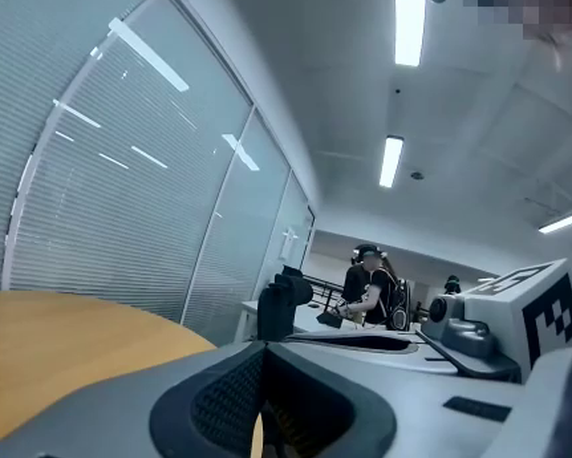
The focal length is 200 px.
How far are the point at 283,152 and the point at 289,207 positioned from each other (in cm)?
81.2

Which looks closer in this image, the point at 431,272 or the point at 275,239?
the point at 275,239

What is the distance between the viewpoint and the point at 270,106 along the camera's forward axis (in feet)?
5.740

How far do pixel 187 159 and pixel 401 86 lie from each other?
262.7cm

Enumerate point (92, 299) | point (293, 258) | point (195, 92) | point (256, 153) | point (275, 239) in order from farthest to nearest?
point (293, 258)
point (275, 239)
point (256, 153)
point (195, 92)
point (92, 299)

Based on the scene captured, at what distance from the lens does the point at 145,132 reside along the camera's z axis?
2.680ft

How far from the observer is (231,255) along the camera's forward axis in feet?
5.657

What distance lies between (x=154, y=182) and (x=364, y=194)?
12.962 feet

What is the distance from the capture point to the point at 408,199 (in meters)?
3.864

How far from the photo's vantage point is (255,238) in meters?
2.055

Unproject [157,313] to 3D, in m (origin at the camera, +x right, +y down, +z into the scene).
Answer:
(-0.825, 0.541, 1.070)

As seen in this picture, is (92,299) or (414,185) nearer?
(92,299)

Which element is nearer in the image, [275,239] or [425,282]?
[275,239]

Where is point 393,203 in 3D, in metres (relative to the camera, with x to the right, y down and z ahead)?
(2.214, -0.541, 3.936)

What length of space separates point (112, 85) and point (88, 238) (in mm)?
693

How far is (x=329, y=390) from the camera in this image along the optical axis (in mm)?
59

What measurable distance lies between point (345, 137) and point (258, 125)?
195.9 centimetres

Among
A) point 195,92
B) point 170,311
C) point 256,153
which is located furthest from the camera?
point 256,153

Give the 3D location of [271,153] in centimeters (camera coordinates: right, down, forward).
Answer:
(-14.1, -77.5, 199.5)

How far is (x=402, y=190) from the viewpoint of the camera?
3.912 m

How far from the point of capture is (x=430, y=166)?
123.01 inches

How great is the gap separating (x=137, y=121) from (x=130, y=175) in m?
0.270

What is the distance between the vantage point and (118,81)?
24.27 inches
